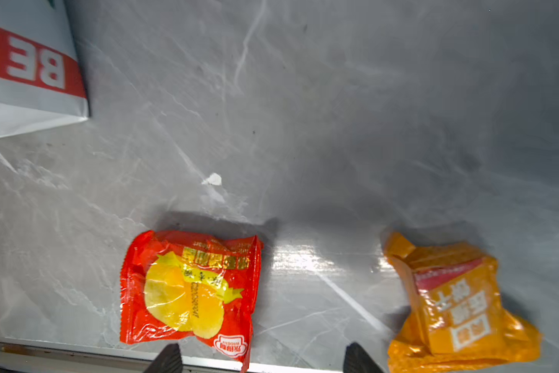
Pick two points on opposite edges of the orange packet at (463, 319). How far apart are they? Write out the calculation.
Physical size ≈ 6.4 cm
Edge pixels: (460, 242), (465, 370)
Size in the image = √((465 - 460)² + (370 - 242)²) = 128 px
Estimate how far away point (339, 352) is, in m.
0.159
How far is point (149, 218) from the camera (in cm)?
17.7
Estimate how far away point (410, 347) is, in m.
0.129
